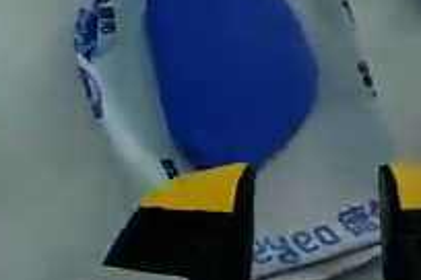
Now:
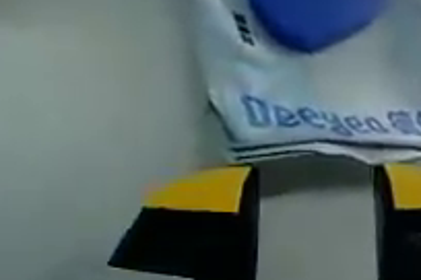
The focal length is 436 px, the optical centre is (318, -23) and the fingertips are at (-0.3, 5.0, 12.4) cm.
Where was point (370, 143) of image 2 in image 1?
[322, 259]
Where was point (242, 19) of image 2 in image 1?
[171, 164]
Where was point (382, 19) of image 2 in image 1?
[315, 115]
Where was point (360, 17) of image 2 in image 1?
[292, 120]
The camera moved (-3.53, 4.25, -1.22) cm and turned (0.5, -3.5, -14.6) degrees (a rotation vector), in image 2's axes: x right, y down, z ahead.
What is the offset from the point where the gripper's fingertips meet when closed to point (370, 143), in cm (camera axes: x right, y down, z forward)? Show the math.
In image 1: (322, 259)
Lens distortion: too large to triangulate
Estimated depth ≈ 14.4 cm
Right of the camera ≈ 1.8 cm
Down from the camera ≈ 5.8 cm
From the fingertips = (right, down, depth) − fingertips = (1.8, 5.8, 14.4) − (-0.3, 5.0, 12.4) = (2.1, 0.8, 2.0) cm
Is that point where the fingertips would close? no
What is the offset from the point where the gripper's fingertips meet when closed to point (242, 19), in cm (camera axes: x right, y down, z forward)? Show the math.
In image 1: (171, 164)
Lens distortion: too large to triangulate
Estimated depth ≈ 16.4 cm
Right of the camera = (x − centre x) × depth / focal length = (242 − 318) × 16.4 / 436 = -2.9 cm
Down from the camera = (y − centre y) × depth / focal length = (19 − (-23)) × 16.4 / 436 = 1.6 cm
From the fingertips = (right, down, depth) − fingertips = (-2.9, 1.6, 16.4) − (-0.3, 5.0, 12.4) = (-2.6, -3.4, 4.0) cm
Is that point where the fingertips would close? no
